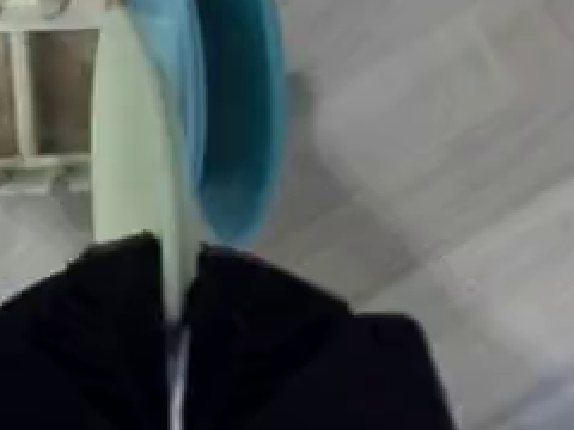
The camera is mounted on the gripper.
Which is nearer in depth, the turquoise plate seen at x=242, y=82 or the dish rack seen at x=17, y=91?

the turquoise plate

Which is nearer in depth, the spot at pixel x=60, y=82 or the spot at pixel x=517, y=204?

the spot at pixel x=60, y=82

Which is nearer in depth, the spot at pixel x=273, y=22 or the spot at pixel x=570, y=163?

the spot at pixel x=273, y=22

Which is nearer in depth, the spot at pixel x=517, y=333 or the spot at pixel x=269, y=187?

the spot at pixel x=269, y=187

Estimate the distance from the camera to the spot at pixel x=556, y=132. Roughly is fine.

417 millimetres

Between the spot at pixel x=273, y=22 and the spot at pixel x=556, y=132, what's the distance? Roughly is fine.

200 millimetres

